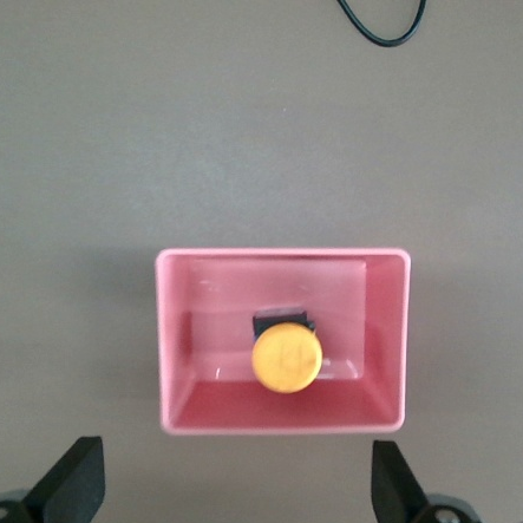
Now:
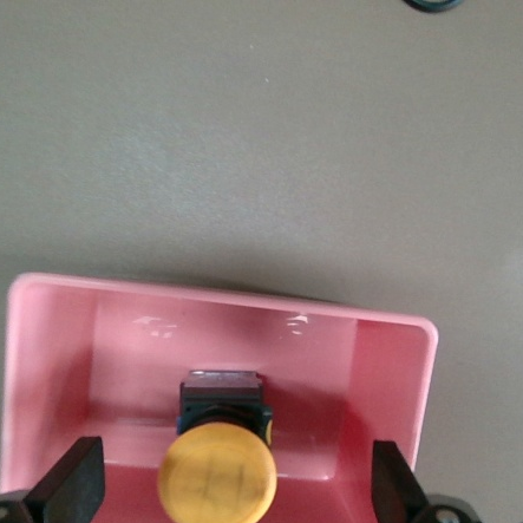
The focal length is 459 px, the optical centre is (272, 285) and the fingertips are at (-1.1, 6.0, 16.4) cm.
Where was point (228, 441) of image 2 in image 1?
[290, 332]
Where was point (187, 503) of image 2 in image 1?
[271, 371]
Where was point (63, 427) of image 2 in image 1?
[183, 352]
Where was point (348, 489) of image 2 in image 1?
[373, 378]
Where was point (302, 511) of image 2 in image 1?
[343, 395]
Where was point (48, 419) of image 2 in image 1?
[178, 343]
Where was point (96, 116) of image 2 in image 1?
[175, 149]
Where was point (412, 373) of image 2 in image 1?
[397, 288]
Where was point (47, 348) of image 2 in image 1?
[174, 298]
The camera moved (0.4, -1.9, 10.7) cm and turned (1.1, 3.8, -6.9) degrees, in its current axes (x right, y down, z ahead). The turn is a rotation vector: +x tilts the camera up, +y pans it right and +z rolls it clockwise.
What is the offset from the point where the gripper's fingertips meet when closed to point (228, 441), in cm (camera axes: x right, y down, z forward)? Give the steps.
In image 1: (290, 332)
Lens distortion: small
Without the rotation = (290, 332) rotated by (-1.1, -3.8, 6.9) degrees = (253, 341)
Parallax in y = 341 - 441 = -100 px
Pixels from centre = 341 - 285 = 56 px
Depth = (focal length * move down - pixels from centre * move ahead) / parallax = (459 * (-1.9) - 56 * 10.7) / (-100) = (-872.1 - 599.2) / (-100) = -1471.3 / (-100) = 14.7 cm
Right of the camera = (x - centre x) * depth / focal length = (228 - 272) * 14.7 / 459 = -1.4 cm
Down from the camera = (y - centre y) * depth / focal length = (441 - 285) * 14.7 / 459 = 5.0 cm
Offset = (right, down, depth) - fingertips = (-1.4, 5.0, 14.7) - (-1.1, 6.0, 16.4) = (-0.3, -1.0, -1.7) cm
Between the fingers? maybe
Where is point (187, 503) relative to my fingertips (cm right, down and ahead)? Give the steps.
In image 1: (271, 371)
Lens distortion: small
Without the rotation = (271, 371) rotated by (-1.1, -3.8, 6.9) degrees = (230, 378)
Parallax in y = 378 - 503 = -125 px
Pixels from centre = 378 - 285 = 93 px
Depth = (focal length * move down - pixels from centre * move ahead) / parallax = (459 * (-1.9) - 93 * 10.7) / (-125) = (-872.1 - 995.1) / (-125) = -1867.2 / (-125) = 14.9 cm
Right of the camera = (x - centre x) * depth / focal length = (187 - 272) * 14.9 / 459 = -2.8 cm
Down from the camera = (y - centre y) * depth / focal length = (503 - 285) * 14.9 / 459 = 7.1 cm
Offset = (right, down, depth) - fingertips = (-2.8, 7.1, 14.9) - (-1.1, 6.0, 16.4) = (-1.7, 1.1, -1.5) cm
Between the fingers? maybe
